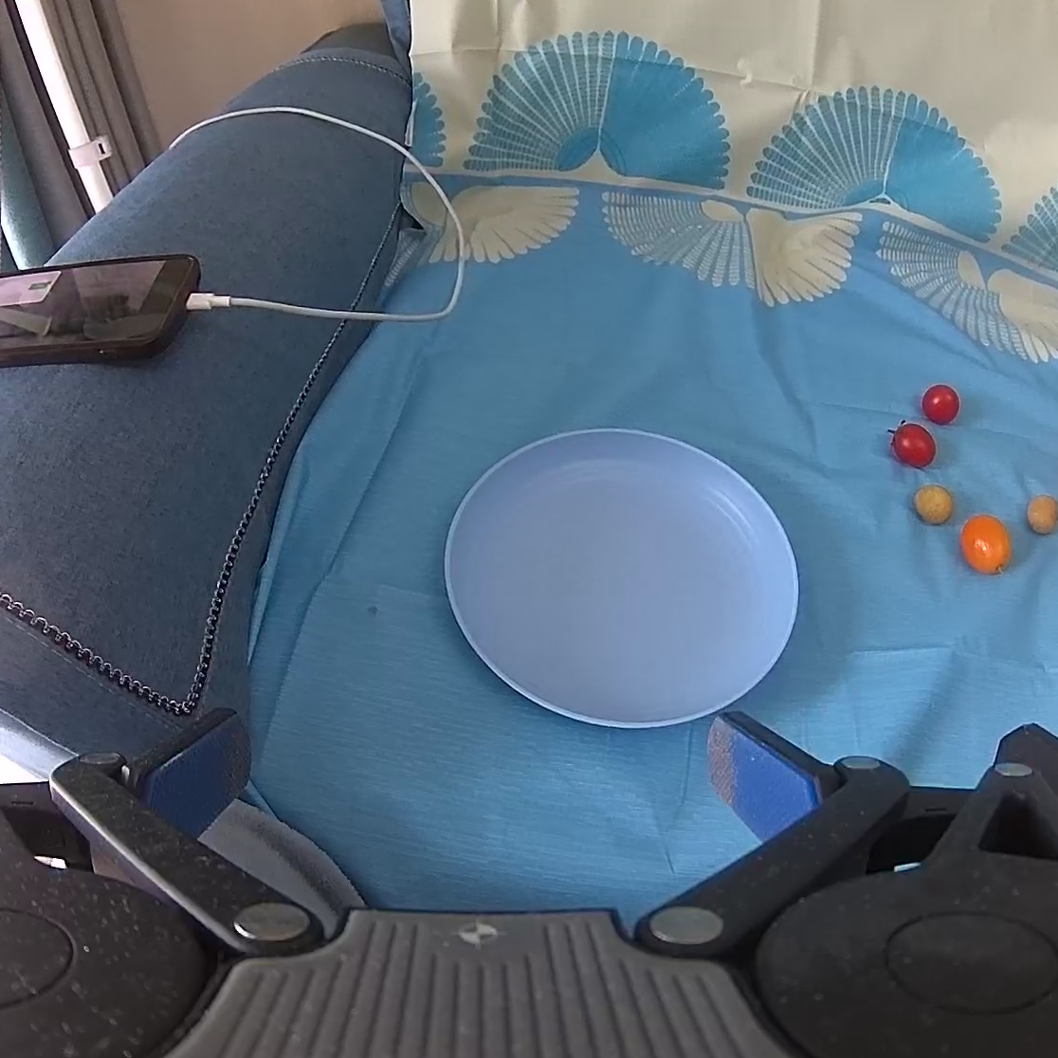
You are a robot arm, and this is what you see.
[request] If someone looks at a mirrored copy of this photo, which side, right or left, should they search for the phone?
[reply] right
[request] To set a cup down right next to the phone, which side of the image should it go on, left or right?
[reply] left
